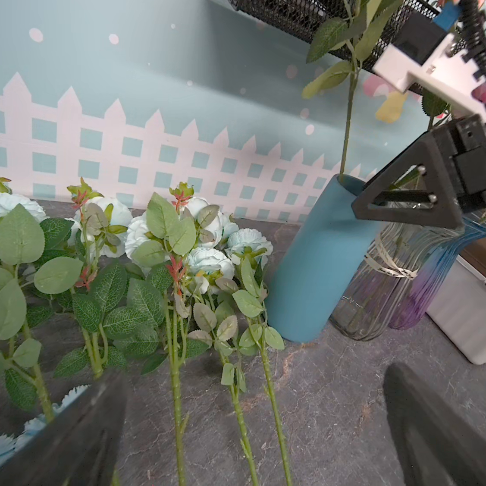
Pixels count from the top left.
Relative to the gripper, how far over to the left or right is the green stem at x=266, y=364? 13 mm right.
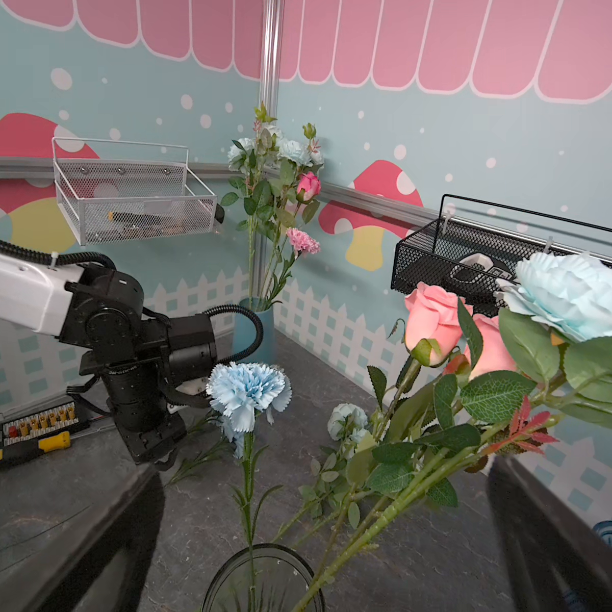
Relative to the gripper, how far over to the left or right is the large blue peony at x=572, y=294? 123 mm right.
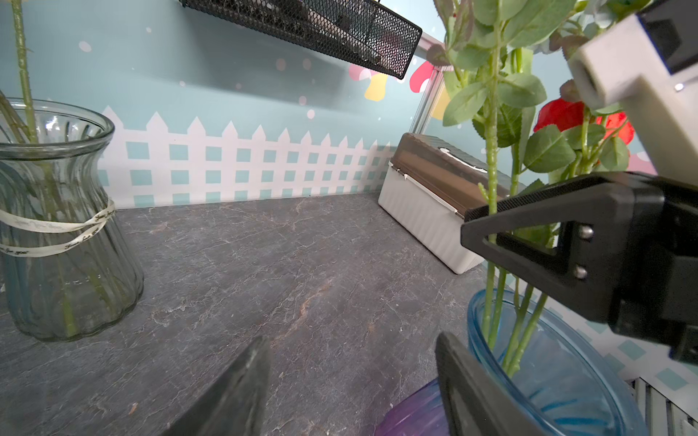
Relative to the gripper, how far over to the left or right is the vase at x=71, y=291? 274 mm left.
